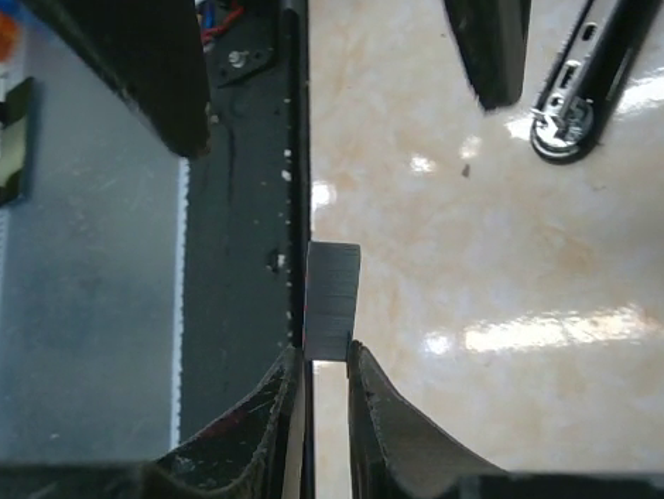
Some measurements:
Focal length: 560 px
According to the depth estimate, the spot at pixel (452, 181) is 13.5 in from the camera.
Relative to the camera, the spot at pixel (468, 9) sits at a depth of 3.5 in.
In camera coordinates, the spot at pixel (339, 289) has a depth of 5.3 in.
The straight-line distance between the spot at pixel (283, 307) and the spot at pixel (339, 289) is 10.7 in.
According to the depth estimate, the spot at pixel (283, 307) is 15.8 in from the camera.
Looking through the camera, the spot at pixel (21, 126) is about 29.1 in away.
